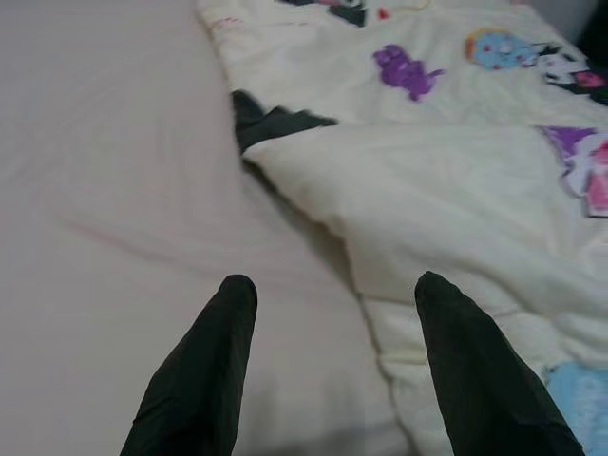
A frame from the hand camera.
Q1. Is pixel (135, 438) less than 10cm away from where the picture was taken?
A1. yep

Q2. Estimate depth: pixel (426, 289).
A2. approx. 10.1cm

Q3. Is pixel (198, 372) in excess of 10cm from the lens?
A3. nope

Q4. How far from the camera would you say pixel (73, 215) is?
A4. approx. 42.0cm

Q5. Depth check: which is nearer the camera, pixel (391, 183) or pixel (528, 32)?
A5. pixel (391, 183)

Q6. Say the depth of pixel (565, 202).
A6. approx. 29.7cm

